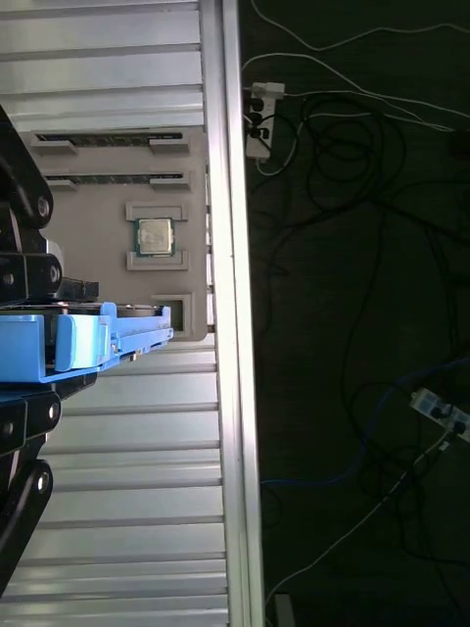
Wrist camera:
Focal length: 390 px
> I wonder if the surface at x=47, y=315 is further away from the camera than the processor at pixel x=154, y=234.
no
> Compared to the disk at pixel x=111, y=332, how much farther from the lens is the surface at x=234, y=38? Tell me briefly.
Something like 22.4 cm.
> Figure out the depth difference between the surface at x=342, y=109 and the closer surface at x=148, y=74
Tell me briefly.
Just about 81.1 cm.
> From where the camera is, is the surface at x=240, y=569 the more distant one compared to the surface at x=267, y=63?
no
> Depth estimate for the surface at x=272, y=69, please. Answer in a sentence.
Its depth is about 118.2 cm.
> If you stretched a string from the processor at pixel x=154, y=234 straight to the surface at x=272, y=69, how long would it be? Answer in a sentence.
The distance is about 108.1 cm.
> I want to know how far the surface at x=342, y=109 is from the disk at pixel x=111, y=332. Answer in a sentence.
My estimate is 128.0 cm.
